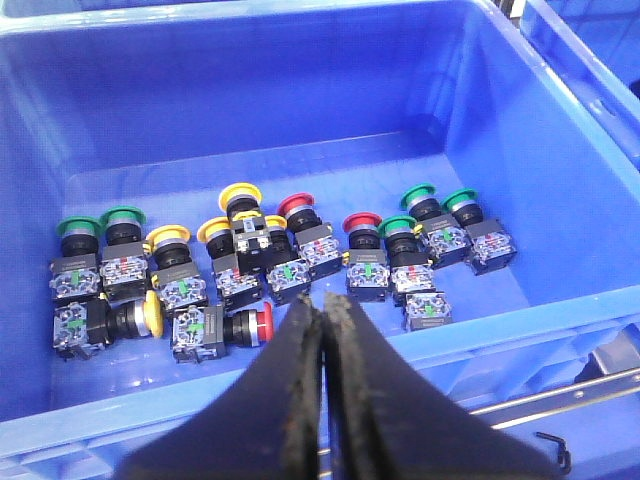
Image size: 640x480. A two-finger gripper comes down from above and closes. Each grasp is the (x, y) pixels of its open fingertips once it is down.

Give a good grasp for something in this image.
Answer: [[221, 251], [280, 238]]

